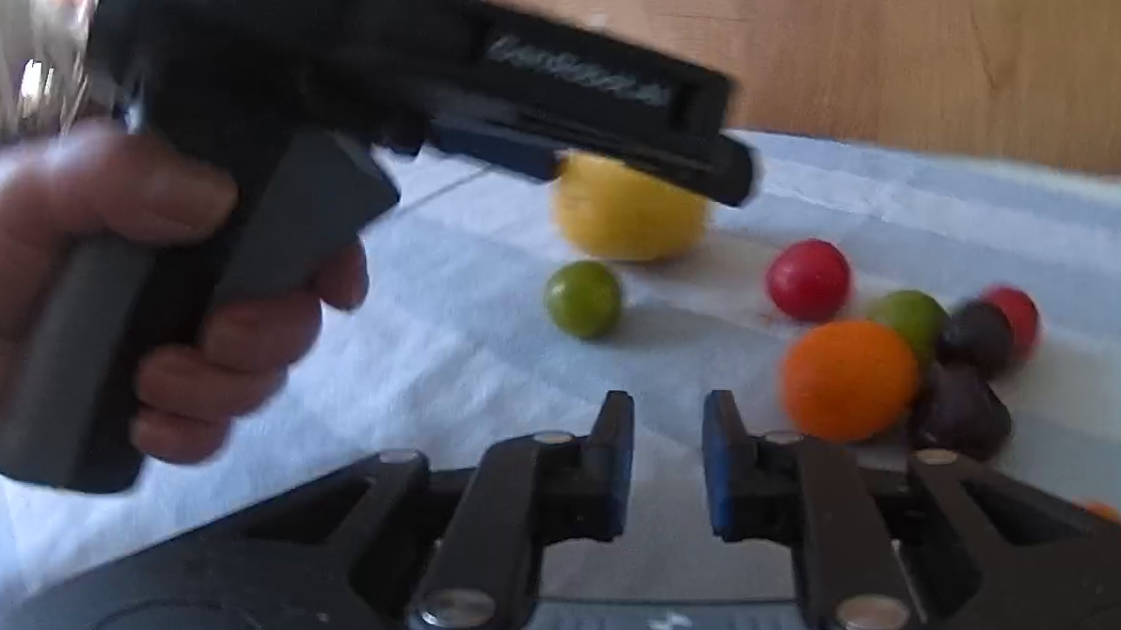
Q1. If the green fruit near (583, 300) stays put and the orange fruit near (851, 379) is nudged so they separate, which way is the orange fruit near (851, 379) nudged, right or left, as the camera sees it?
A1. right

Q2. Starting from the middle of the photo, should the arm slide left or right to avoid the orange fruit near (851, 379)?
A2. left

